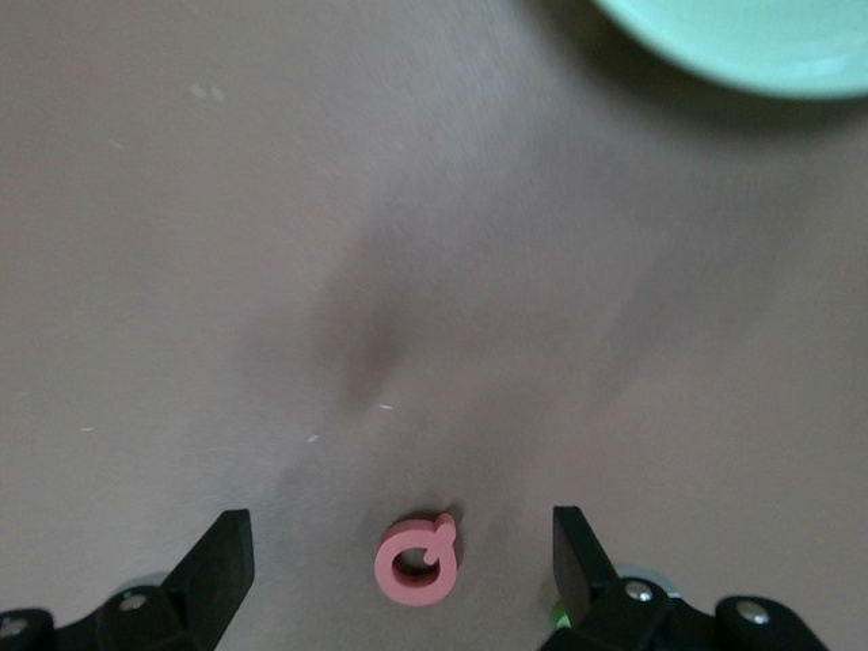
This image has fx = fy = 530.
- left/right shift for the pale mint plate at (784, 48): Right: 12.8 cm
- the pale mint plate depth estimate: 17.6 cm
- Tool tip up/down in camera frame to the pale mint plate: Up
